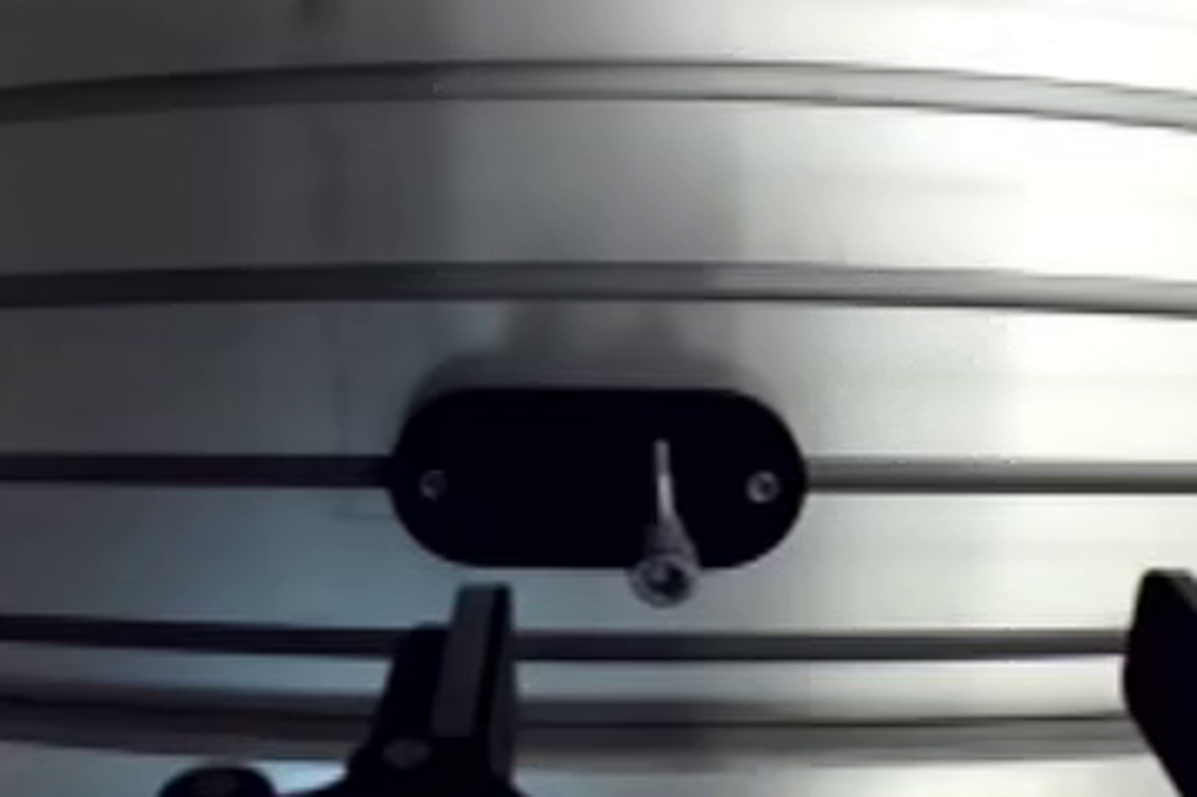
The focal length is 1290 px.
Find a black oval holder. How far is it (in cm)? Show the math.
Location: (495, 475)
Edge pixels: (381, 476), (803, 500)
Apparent size = sqrt((803 - 381)^2 + (500 - 476)^2) = 423 px
Actual size ≈ 10.6 cm
Depth = focal length * actual size / apparent size = 1290 * 10.6 / 423 = 32.3 cm
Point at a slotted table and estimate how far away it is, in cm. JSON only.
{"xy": [1035, 231], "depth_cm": 30.6}
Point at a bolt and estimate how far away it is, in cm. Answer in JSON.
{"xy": [665, 521], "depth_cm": 28.9}
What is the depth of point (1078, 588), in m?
0.34
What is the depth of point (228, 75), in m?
0.30
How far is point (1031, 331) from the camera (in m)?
0.32
